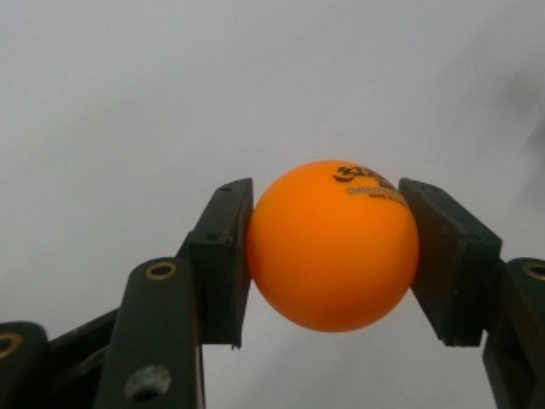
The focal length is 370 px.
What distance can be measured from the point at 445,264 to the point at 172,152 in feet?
0.647

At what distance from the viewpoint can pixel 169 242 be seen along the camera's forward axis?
0.216m

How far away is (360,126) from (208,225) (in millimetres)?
209

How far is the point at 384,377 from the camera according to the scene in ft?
0.649

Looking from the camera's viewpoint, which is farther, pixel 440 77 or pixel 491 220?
pixel 440 77

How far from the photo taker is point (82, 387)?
0.064 meters

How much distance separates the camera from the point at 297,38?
0.295m

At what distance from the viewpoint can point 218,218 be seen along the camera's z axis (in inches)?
3.37

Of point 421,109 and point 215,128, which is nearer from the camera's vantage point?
point 215,128

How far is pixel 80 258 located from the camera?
208 millimetres

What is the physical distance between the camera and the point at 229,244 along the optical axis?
0.077 metres

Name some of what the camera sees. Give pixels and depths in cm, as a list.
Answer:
- orange ball (332, 246): 7.9 cm

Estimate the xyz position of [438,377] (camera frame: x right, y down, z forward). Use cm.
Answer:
(9.2, 9.6, 20.0)

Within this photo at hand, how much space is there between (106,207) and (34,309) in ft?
0.210

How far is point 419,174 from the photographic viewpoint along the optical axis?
0.256m

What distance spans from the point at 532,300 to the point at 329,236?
3.9 centimetres

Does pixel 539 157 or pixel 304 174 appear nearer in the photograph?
pixel 304 174

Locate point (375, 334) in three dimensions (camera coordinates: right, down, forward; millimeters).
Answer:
(59, 74, 207)
